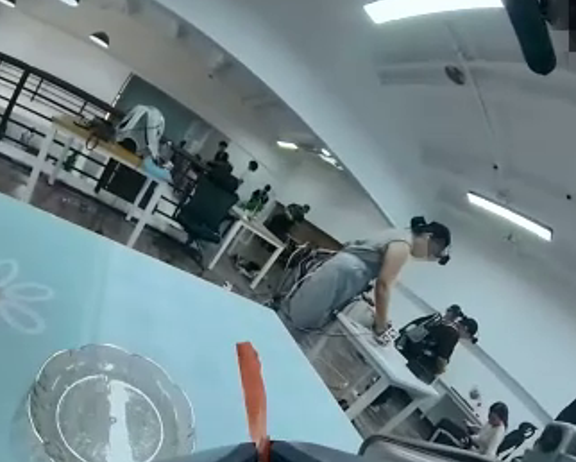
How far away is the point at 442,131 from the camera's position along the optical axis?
3.592 m

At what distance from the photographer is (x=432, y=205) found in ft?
16.463

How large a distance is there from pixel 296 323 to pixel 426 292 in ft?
12.342

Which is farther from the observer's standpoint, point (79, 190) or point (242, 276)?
point (242, 276)

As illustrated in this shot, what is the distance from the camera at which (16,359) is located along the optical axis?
162mm

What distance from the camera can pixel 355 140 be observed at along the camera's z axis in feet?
12.383

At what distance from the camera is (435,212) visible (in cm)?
495.8

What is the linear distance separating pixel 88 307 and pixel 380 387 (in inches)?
54.12

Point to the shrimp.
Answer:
(249,391)

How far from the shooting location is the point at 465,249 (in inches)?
171.28

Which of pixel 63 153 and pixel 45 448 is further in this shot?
pixel 63 153

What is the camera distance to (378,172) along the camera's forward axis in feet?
13.591

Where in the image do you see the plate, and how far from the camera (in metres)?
[113,418], 0.172 metres

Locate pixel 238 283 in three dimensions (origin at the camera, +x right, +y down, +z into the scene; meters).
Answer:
(-0.581, 0.612, 3.131)

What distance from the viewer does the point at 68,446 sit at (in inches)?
4.92

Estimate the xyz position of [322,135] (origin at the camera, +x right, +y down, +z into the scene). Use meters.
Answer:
(0.438, -1.203, 3.500)

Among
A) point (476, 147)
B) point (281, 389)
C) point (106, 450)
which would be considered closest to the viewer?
point (106, 450)

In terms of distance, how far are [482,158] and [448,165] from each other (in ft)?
2.431

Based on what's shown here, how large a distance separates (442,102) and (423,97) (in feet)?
0.890
